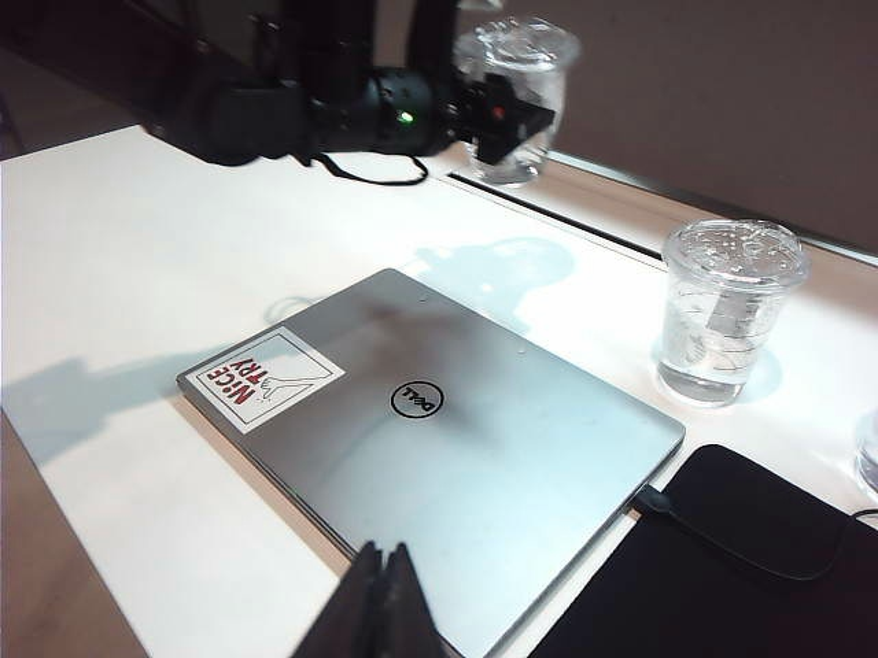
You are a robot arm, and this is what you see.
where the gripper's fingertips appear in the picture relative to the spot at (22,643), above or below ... above
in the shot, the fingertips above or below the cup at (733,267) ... below
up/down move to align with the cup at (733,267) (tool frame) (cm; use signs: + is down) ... 10.4
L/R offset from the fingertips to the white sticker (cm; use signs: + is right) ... -14.8
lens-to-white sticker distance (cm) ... 48.9
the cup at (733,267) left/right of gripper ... right
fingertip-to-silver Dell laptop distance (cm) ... 35.6
